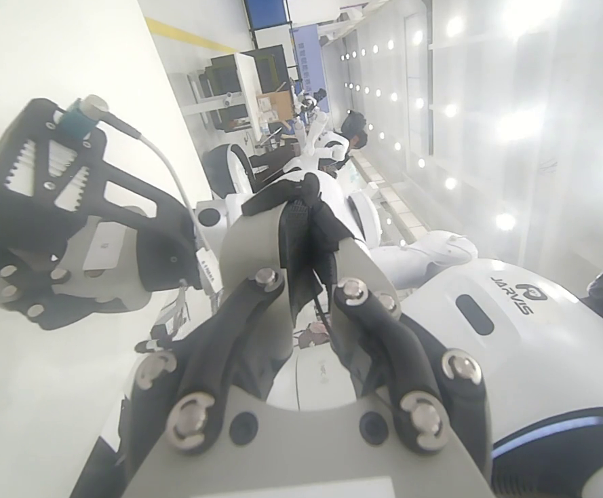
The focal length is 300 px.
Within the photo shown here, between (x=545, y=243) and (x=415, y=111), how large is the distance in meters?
3.535

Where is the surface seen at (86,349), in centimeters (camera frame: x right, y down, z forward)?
(-24.9, 11.3, 38.4)

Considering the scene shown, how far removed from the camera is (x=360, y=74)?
608.7cm

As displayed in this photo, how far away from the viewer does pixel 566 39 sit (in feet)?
10.614

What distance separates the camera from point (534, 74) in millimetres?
3697

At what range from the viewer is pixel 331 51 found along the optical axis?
5.901 metres

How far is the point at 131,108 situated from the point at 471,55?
5844 millimetres

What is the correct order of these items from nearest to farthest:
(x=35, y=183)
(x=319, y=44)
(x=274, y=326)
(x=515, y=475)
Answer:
1. (x=274, y=326)
2. (x=35, y=183)
3. (x=515, y=475)
4. (x=319, y=44)

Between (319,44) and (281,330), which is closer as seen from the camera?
(281,330)

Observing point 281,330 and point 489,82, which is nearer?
point 281,330

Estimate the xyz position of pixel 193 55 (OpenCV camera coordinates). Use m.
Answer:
(-0.998, -1.801, 2.658)

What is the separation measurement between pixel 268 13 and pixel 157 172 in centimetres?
612.3

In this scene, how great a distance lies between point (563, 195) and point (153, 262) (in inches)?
207.07

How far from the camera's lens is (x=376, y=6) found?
544.5cm

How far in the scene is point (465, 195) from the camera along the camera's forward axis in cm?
554.0

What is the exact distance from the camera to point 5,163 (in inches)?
4.70

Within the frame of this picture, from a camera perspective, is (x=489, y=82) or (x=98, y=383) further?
(x=489, y=82)

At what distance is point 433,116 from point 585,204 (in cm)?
313.9

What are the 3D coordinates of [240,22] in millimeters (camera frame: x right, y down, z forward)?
(-1047, -3914, 4809)

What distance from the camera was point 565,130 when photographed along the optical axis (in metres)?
3.577

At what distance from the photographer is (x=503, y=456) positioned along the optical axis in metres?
0.350

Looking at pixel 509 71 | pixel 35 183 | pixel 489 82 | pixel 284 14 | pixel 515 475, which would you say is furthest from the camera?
pixel 284 14

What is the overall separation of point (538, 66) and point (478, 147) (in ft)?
4.880
